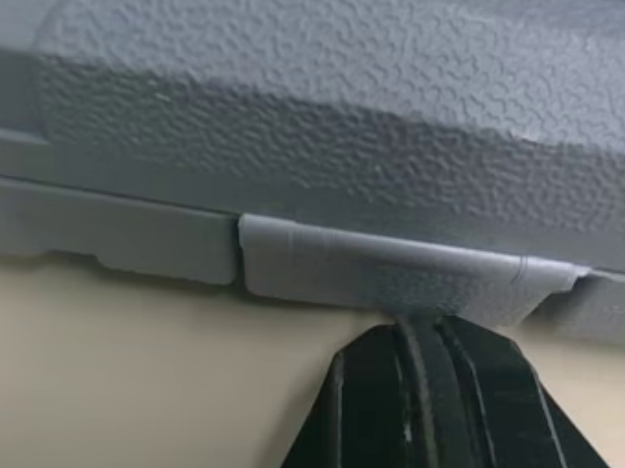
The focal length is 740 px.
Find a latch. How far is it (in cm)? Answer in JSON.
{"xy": [403, 274], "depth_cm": 8.6}
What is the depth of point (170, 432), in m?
0.096
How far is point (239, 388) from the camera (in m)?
0.099
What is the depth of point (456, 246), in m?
0.081
